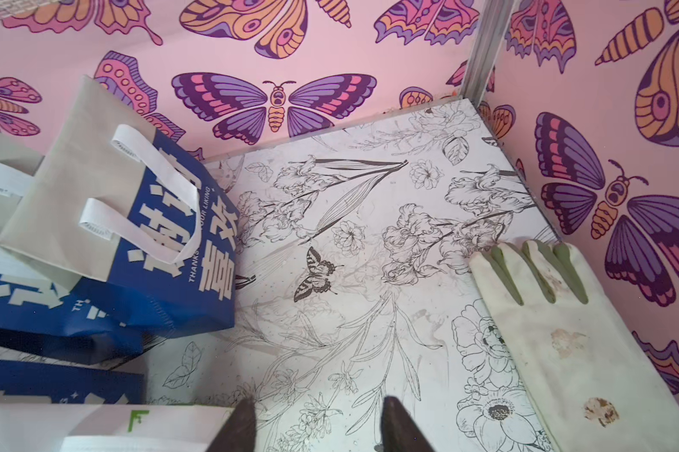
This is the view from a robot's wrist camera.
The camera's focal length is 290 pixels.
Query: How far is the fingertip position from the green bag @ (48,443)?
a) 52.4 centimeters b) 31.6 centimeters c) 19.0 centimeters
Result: c
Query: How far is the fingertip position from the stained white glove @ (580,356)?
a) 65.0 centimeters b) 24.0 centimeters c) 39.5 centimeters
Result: c
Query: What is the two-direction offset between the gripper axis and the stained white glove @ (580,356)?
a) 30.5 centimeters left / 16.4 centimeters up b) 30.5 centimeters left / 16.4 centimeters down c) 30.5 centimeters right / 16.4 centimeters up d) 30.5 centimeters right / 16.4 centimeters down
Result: d
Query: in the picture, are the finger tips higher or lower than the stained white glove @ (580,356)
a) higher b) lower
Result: b
